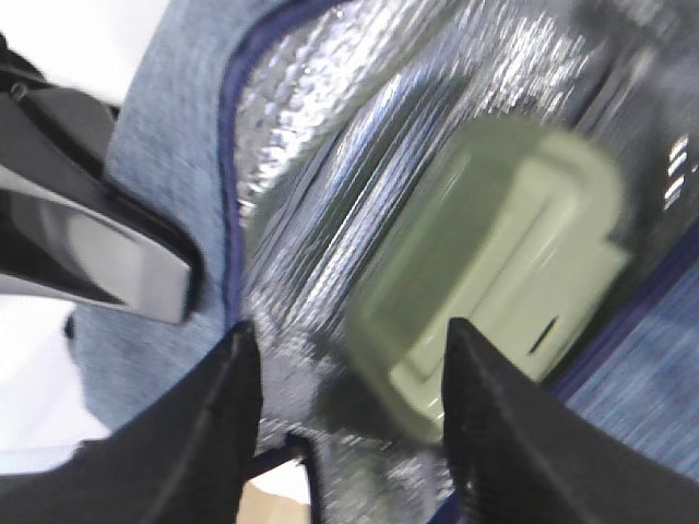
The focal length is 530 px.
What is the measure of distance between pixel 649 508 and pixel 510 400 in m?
0.028

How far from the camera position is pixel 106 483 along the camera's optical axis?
6.3 centimetres

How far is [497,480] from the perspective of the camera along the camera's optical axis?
0.081 m

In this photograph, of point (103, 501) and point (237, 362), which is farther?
point (237, 362)

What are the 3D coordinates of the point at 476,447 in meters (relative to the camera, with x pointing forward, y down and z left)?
(0.093, 0.035, -0.022)

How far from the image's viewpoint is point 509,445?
0.249 ft

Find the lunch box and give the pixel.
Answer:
(492, 273)

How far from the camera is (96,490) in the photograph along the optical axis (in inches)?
2.42

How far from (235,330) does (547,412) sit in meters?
0.062

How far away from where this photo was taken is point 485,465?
8.8cm

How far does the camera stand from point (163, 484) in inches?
2.47

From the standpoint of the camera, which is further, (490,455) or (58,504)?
(490,455)

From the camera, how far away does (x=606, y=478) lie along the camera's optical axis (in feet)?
0.209

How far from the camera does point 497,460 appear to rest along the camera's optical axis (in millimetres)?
81

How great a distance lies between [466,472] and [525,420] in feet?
0.089

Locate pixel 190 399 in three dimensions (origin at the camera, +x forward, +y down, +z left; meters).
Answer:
(0.084, 0.025, 0.025)

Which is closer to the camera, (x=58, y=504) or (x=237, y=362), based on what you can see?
(x=58, y=504)
